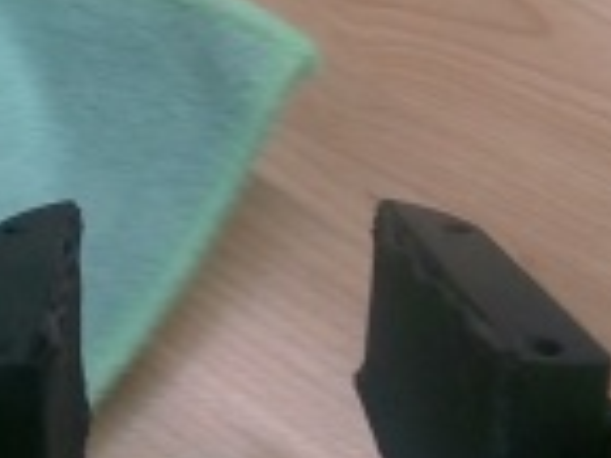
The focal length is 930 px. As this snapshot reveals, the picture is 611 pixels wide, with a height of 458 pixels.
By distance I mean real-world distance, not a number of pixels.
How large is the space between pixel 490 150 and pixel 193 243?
0.198ft

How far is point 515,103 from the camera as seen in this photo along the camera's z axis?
190mm

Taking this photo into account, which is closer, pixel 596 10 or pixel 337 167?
pixel 337 167

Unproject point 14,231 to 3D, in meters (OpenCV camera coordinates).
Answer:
(-0.033, 0.000, 0.101)

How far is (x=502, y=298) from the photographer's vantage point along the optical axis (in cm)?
8.5

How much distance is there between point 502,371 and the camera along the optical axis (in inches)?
3.00

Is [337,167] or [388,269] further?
[337,167]

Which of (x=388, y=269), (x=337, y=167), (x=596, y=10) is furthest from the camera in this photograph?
(x=596, y=10)

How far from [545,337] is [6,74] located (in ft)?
0.439

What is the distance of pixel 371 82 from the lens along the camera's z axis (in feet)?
0.619

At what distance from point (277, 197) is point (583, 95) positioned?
0.065 m

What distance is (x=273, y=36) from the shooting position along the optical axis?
7.01 inches

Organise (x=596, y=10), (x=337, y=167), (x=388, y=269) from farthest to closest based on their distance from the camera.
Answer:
(x=596, y=10), (x=337, y=167), (x=388, y=269)

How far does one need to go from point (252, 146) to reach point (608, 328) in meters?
0.070

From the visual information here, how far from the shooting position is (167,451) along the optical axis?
0.497 ft

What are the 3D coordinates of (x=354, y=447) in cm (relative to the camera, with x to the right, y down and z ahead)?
(0.7, 3.6, 15.6)

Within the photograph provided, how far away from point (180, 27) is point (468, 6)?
62 millimetres

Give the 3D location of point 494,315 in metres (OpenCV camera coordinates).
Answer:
(0.015, 0.007, 0.082)

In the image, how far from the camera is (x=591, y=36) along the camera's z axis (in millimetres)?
200

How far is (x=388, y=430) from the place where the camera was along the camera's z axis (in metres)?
0.100

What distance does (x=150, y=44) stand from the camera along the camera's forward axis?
0.179 m
